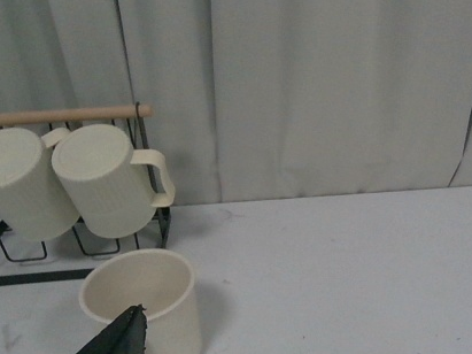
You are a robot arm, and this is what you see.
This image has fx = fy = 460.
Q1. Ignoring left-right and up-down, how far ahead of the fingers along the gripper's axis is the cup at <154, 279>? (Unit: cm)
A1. 25.2 cm

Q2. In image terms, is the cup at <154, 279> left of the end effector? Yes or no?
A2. Yes

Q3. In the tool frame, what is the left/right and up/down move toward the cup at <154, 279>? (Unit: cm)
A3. Left: 12.0 cm, then down: 19.8 cm

